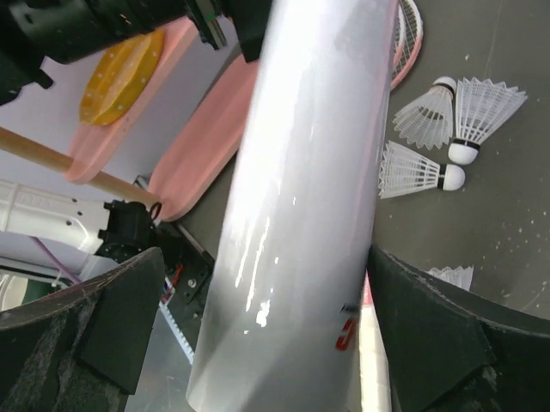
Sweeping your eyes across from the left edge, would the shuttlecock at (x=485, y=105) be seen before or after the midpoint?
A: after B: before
A

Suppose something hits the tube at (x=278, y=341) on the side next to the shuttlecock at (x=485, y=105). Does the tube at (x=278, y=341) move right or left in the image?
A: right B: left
B

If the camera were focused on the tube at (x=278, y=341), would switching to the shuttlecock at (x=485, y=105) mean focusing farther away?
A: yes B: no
A

